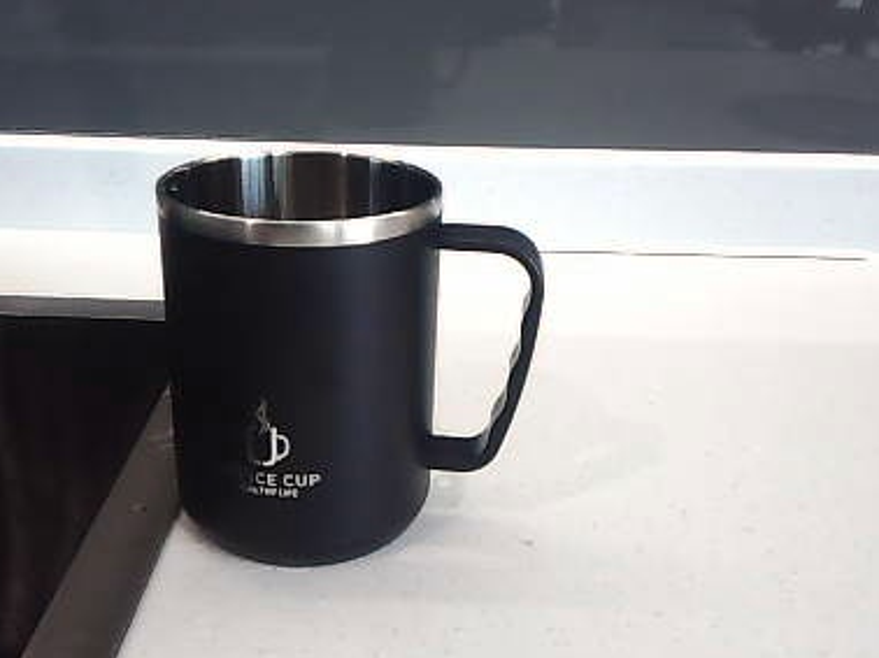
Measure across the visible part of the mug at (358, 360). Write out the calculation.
Actual span ~ 12.5 cm
Edges: (344, 153), (372, 547)
Span in the image = sqrt((372 - 344)**2 + (547 - 153)**2) = 395 px
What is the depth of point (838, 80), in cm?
58.3
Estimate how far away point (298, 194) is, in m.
0.344
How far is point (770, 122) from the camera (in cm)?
59.4
